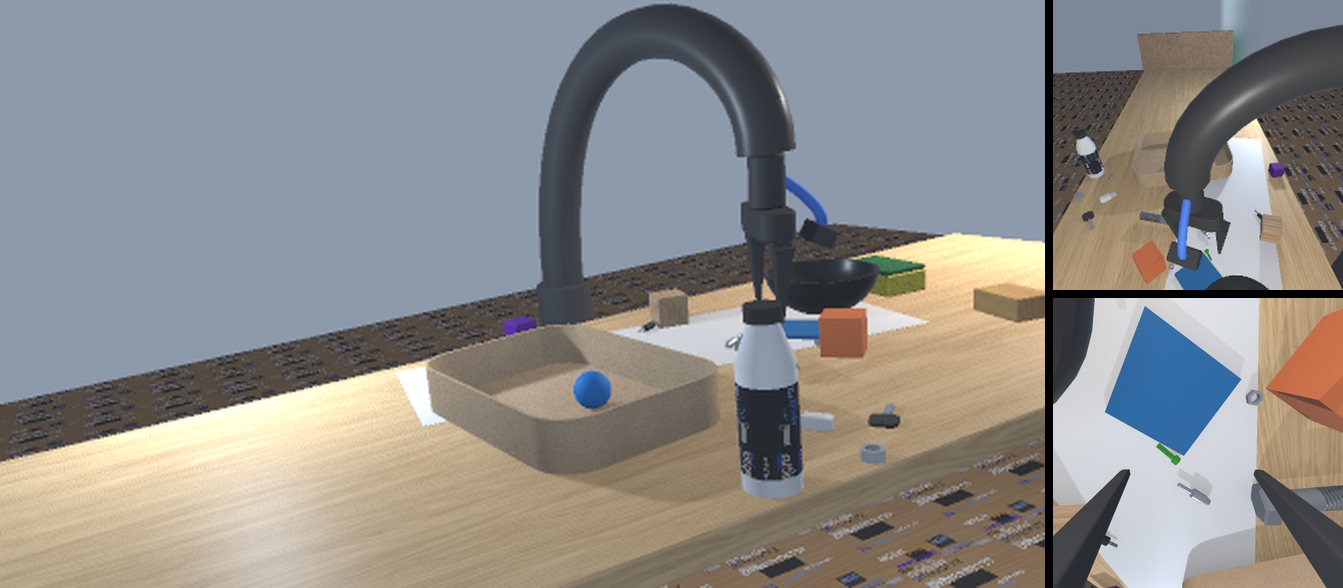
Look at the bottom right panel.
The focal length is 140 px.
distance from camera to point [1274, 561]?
Its depth is about 215 millimetres.
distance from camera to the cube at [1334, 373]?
Its depth is about 70 millimetres.
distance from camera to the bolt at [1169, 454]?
Its depth is about 122 millimetres.
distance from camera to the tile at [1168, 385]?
Its depth is about 98 millimetres.
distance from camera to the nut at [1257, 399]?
Its depth is about 110 millimetres.
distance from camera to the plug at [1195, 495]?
Its depth is about 141 millimetres.
